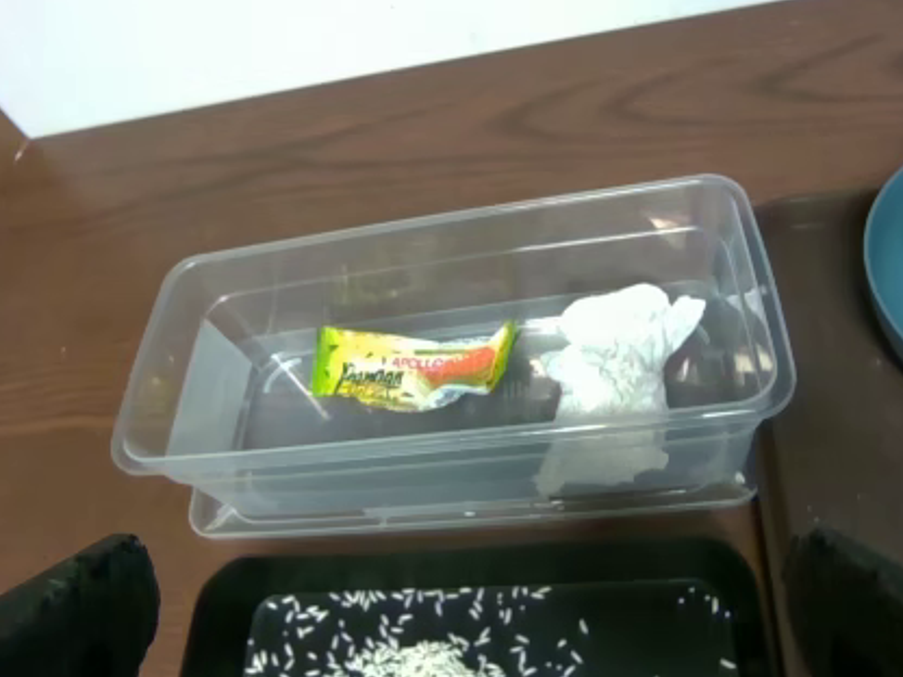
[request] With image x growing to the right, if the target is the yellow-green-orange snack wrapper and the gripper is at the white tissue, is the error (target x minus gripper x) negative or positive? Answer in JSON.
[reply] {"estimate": "negative"}
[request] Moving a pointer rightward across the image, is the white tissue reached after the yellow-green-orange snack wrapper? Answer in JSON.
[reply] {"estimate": "yes"}
